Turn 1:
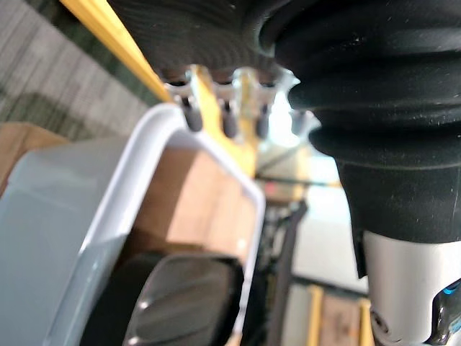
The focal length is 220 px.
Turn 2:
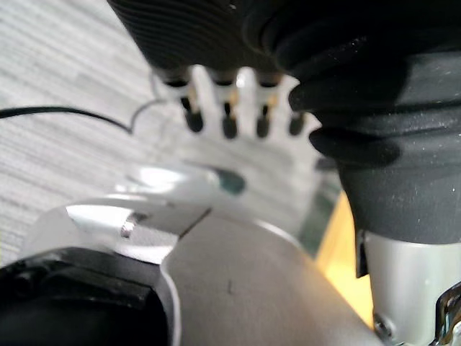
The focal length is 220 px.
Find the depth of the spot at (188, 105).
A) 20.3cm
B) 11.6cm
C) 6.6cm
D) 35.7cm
A) 20.3cm
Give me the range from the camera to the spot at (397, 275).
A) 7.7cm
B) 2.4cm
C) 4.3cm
A) 7.7cm
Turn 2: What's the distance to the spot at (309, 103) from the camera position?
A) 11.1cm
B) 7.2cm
B) 7.2cm
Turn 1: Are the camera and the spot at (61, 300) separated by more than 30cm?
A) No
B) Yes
A) No
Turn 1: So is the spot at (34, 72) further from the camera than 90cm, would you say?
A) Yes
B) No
B) No
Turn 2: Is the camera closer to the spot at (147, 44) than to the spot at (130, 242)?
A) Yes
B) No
B) No
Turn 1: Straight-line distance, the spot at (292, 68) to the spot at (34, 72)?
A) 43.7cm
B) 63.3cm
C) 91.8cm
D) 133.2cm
B) 63.3cm
